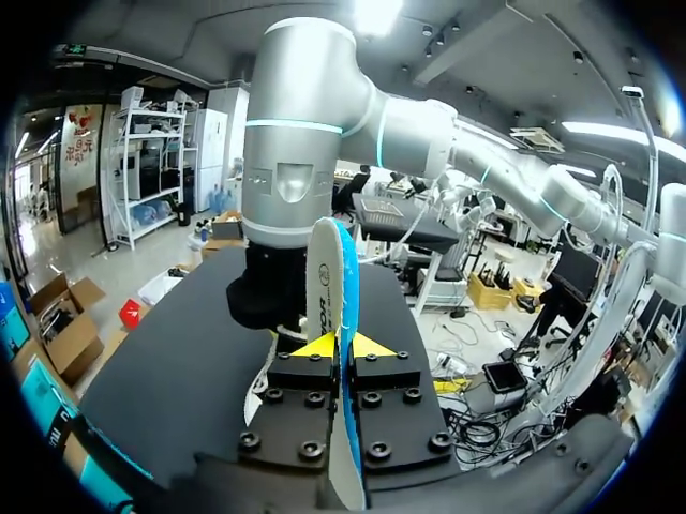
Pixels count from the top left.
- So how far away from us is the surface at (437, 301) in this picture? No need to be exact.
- 6 feet
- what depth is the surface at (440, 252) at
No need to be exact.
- 5 feet
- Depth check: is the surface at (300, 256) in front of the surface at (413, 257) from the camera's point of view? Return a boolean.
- true
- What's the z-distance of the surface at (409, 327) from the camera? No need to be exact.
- 2 feet
